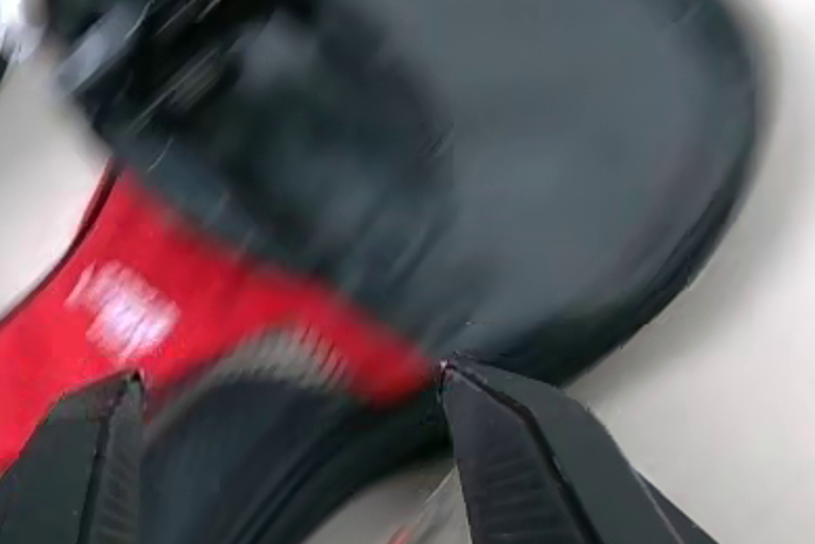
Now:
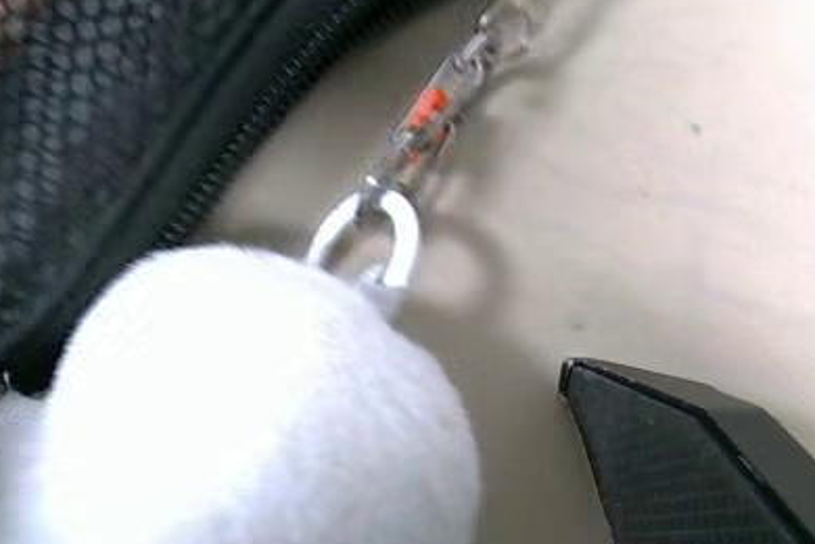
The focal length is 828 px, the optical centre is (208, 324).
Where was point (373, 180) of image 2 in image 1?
out of view
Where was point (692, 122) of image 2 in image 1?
out of view
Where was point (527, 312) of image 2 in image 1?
out of view
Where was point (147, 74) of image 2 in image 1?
[237, 510]
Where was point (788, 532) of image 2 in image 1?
on the gripper
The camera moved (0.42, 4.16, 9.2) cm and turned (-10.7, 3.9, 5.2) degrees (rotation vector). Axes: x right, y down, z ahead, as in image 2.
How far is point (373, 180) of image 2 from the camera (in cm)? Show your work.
Match in image 1: out of view, so can't triangulate
Estimated depth ≈ 11.4 cm
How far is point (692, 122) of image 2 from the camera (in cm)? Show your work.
Match in image 1: out of view, so can't triangulate
Estimated depth ≈ 11.1 cm
